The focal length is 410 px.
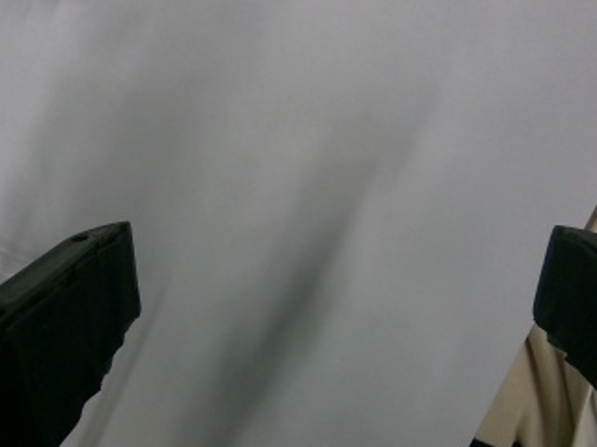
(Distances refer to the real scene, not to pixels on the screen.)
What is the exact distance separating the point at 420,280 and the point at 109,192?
0.451 ft

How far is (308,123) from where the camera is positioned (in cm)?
16.7

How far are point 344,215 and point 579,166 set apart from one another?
0.107 meters

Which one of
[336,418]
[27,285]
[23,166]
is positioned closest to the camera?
[27,285]

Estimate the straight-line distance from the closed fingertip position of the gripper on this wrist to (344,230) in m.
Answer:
0.061

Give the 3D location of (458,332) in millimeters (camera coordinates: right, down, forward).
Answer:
(72, 49, 183)

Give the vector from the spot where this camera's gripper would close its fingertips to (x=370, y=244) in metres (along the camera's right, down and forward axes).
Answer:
(0.021, 0.002, 0.062)

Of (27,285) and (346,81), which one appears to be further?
(346,81)

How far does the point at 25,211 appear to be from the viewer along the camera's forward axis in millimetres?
164

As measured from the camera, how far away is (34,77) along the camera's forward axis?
15.8 cm

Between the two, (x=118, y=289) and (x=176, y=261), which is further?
(x=176, y=261)

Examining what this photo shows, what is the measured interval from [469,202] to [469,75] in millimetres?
53

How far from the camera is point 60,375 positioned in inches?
2.57

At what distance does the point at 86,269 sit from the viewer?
7.1 centimetres

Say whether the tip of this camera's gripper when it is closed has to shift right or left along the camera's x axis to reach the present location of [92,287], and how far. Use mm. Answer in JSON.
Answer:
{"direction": "left", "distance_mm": 47}

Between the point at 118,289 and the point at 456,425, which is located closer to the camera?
the point at 118,289

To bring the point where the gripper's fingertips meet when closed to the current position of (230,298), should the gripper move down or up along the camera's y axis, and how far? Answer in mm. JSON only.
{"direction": "down", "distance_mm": 25}

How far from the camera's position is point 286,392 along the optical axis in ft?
0.592

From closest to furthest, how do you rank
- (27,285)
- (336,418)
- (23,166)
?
(27,285) < (23,166) < (336,418)

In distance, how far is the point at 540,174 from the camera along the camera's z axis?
176mm

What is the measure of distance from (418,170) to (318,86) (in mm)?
55

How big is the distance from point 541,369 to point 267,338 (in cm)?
17.3

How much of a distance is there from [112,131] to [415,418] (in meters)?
0.183

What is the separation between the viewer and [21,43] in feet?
0.513

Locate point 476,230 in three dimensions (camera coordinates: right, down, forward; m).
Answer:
(0.078, 0.003, 0.178)

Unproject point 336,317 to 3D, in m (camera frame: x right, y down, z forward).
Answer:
(0.017, 0.041, 0.178)

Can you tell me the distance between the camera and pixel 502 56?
6.66 inches
